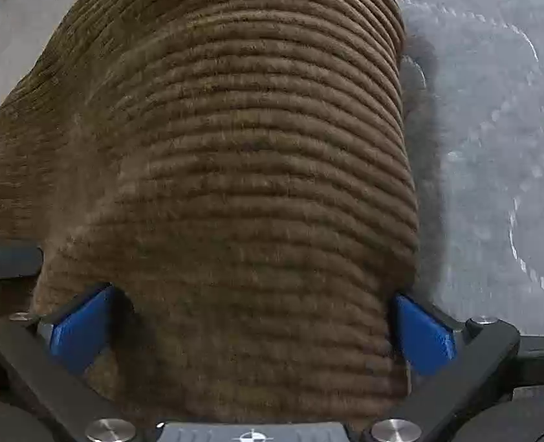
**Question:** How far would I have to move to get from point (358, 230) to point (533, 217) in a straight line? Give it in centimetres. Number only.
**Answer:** 9.4

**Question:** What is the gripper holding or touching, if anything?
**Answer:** Brown ribbed fabric

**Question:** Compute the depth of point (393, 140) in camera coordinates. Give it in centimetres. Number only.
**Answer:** 14.5

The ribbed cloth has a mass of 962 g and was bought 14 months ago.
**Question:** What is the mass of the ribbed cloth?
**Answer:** 962 g

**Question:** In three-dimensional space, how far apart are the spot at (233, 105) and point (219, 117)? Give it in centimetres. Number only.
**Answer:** 0.6

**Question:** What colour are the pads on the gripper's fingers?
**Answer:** Blue

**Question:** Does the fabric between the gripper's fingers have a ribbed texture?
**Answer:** Yes, it has raised ridges running across it.

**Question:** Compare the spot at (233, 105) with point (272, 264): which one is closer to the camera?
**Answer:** point (272, 264)

